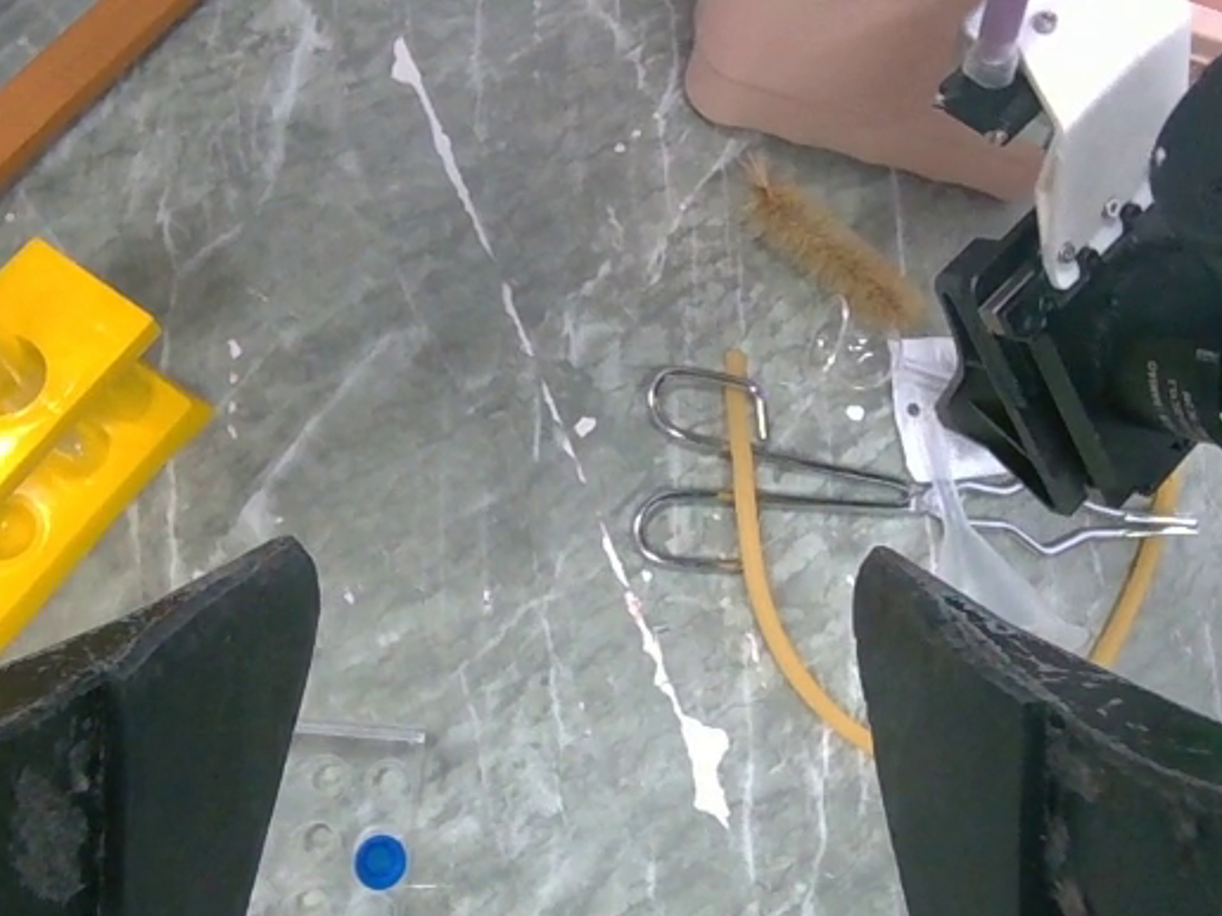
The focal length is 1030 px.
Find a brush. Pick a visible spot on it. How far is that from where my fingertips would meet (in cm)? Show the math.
Where the fingertips would meet: at (581, 563), depth ~ 14.9 cm
Brush: at (805, 233), depth ~ 43.4 cm
Ahead = object depth - fingertip depth = 43.4 - 14.9 = 28.5 cm
Right of the fingertips ~ 8.3 cm
Down from the fingertips ~ -10.6 cm
Straight-line distance = sqrt(ahead**2 + right**2 + down**2) = sqrt(28.5**2 + 8.3**2 + (-10.6)**2) = 31.5 cm
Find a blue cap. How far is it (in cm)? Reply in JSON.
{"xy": [378, 853], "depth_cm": 26.1}
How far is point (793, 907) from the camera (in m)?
0.358
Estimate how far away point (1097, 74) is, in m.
0.251
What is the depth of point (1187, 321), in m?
0.269
